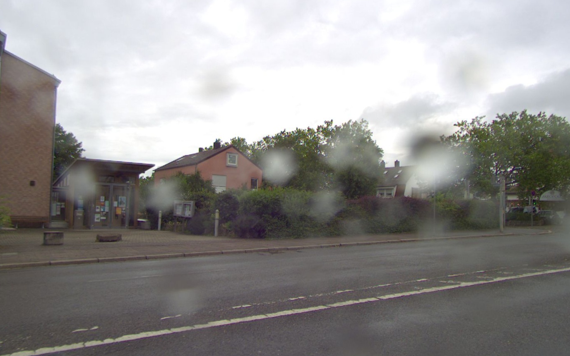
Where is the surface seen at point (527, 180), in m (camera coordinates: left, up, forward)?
(-25.73, -0.31, 46.21)

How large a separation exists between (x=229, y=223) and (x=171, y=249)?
17.7ft

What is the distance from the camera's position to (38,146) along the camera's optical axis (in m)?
22.8

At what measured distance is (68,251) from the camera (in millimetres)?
10877

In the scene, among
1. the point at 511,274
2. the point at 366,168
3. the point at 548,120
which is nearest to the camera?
the point at 511,274

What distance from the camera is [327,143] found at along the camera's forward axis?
61.4 meters

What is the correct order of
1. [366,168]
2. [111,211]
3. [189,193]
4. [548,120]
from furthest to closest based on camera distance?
[548,120]
[366,168]
[111,211]
[189,193]

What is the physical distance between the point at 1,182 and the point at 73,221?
4.36 metres

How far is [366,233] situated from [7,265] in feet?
46.8

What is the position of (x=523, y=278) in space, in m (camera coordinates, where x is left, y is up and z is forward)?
(-4.46, -1.84, 8.08)

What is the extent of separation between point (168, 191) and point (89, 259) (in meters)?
14.5

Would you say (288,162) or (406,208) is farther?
(288,162)

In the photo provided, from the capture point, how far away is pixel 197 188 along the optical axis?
22157 millimetres

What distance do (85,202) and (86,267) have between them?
17.2 metres

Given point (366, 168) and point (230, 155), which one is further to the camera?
point (230, 155)

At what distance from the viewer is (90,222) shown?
23.2m

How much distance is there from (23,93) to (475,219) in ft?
93.1

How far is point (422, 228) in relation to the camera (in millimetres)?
22998

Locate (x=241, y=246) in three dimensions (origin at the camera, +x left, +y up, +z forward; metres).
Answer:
(1.43, -2.15, 13.09)

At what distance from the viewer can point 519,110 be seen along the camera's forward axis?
48.8m

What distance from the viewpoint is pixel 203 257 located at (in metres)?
10.8

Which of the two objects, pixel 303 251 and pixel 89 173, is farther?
pixel 89 173

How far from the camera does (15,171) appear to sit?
2195 cm
